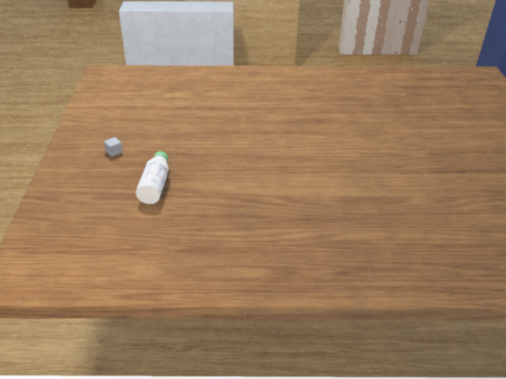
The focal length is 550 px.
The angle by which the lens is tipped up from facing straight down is 52 degrees.
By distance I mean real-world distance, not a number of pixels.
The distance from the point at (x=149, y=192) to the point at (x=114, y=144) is 7.6 inches.
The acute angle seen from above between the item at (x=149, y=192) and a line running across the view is 85 degrees.
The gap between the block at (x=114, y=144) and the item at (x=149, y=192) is 3.6 inches.
